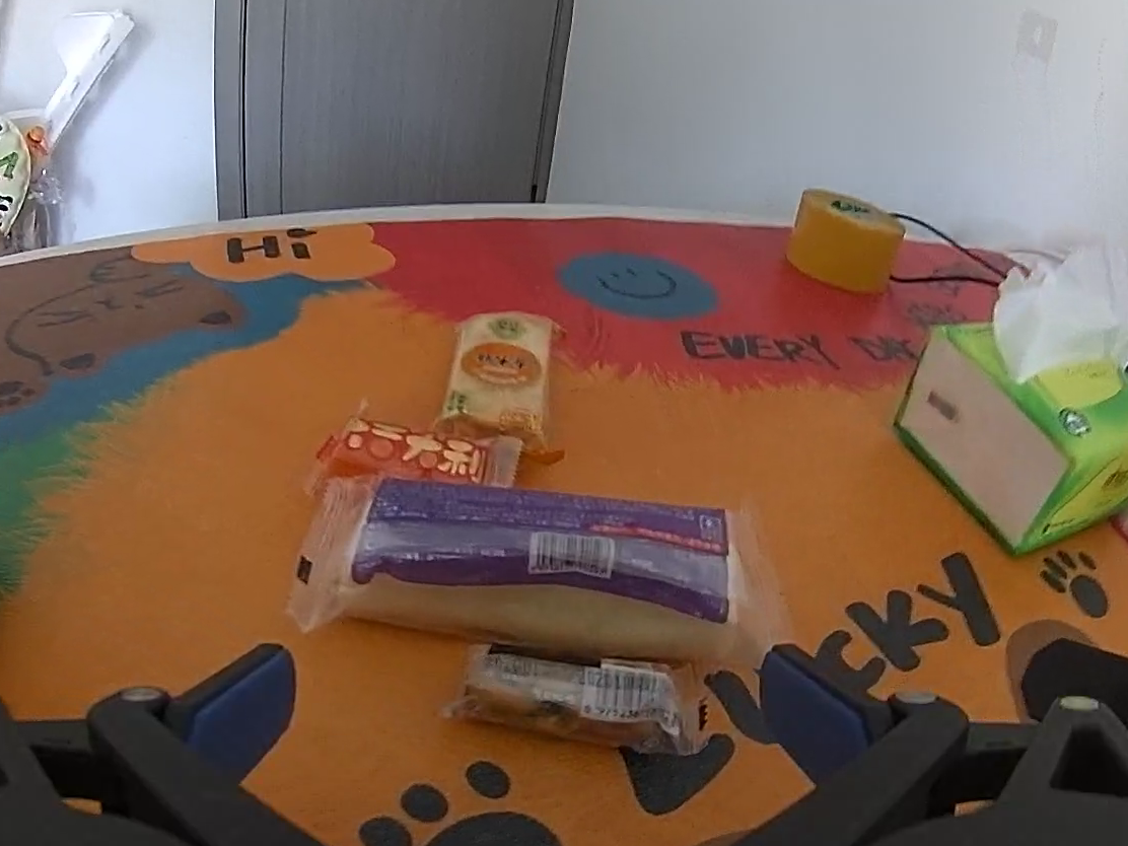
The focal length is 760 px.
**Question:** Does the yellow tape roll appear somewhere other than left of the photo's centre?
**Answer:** Yes

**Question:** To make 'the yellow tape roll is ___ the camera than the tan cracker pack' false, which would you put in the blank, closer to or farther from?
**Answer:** Closer to

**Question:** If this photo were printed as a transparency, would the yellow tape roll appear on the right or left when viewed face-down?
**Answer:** Left

